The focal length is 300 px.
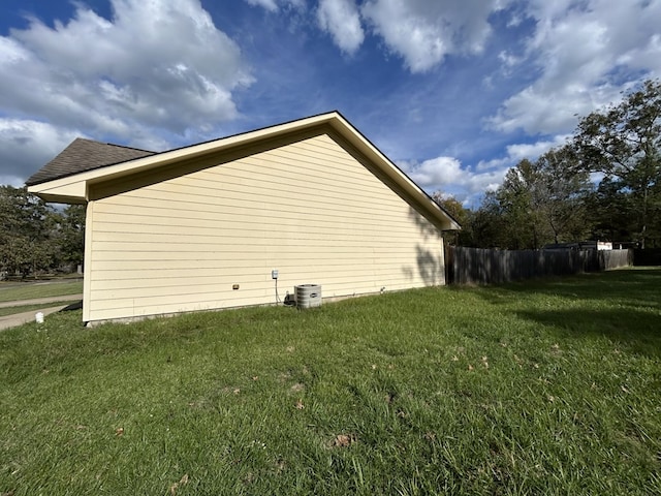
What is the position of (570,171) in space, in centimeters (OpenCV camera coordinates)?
(2526, -809, 3133)

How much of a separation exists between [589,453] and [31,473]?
383 centimetres

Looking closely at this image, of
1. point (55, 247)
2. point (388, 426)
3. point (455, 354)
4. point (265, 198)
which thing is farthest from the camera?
point (55, 247)

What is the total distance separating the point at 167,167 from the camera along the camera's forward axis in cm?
664

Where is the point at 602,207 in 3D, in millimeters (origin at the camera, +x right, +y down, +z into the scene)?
(28883, -4330, 31609)

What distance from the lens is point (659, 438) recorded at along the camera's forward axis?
2.19 meters

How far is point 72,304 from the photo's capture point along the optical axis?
9484 millimetres

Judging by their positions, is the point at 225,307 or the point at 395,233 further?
the point at 395,233

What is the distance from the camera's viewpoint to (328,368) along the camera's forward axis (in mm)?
3621

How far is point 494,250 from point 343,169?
8.20 m

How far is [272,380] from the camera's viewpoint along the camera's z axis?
11.0ft

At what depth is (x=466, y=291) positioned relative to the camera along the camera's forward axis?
988 centimetres

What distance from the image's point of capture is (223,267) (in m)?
7.11

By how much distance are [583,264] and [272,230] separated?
2108 centimetres

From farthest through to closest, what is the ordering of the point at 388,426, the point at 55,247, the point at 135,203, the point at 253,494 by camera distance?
the point at 55,247, the point at 135,203, the point at 388,426, the point at 253,494

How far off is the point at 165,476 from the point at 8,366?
3.75 metres

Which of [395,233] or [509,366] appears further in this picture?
[395,233]

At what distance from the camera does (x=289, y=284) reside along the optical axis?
8016mm

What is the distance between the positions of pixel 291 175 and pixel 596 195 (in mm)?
37502

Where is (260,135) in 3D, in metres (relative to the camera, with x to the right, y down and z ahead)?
(-1.73, -2.78, 7.39)

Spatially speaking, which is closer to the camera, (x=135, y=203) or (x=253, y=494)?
(x=253, y=494)

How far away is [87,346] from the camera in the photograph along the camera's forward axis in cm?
471

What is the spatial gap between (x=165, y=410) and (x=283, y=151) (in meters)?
6.77
